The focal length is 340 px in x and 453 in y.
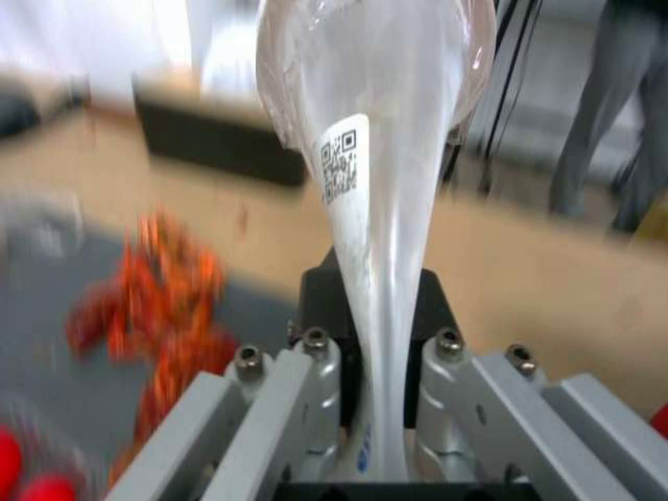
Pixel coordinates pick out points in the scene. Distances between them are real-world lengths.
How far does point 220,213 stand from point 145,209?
9.3 centimetres

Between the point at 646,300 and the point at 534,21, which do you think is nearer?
the point at 646,300

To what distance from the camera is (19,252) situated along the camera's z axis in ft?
1.160

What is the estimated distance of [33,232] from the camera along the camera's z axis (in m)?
0.377

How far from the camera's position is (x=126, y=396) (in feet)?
0.853

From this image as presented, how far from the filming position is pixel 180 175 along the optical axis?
48.1 centimetres

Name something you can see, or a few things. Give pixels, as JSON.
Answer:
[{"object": "cup", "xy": [376, 139]}]

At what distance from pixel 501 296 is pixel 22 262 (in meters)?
0.512

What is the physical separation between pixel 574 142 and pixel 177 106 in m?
1.682

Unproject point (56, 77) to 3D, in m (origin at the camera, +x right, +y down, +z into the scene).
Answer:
(-0.507, -0.240, 0.609)

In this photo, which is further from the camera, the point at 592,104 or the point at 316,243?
the point at 592,104

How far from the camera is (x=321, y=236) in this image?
423mm

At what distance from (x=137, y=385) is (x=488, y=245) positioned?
0.409 metres

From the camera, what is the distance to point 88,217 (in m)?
0.403

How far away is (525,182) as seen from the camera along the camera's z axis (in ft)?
7.172

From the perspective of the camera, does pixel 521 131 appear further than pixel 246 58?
Yes

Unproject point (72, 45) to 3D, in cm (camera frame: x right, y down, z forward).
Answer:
(-44.7, -26.5, 56.9)

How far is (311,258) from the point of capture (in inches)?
15.51
